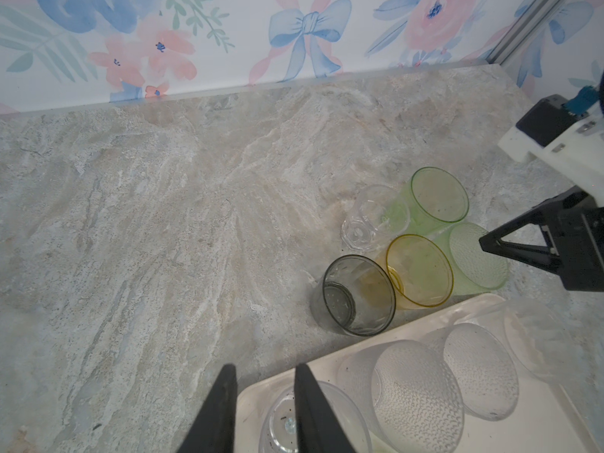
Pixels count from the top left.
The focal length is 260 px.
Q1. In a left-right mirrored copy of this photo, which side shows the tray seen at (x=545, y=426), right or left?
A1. left

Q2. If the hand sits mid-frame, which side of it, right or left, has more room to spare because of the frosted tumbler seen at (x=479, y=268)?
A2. left

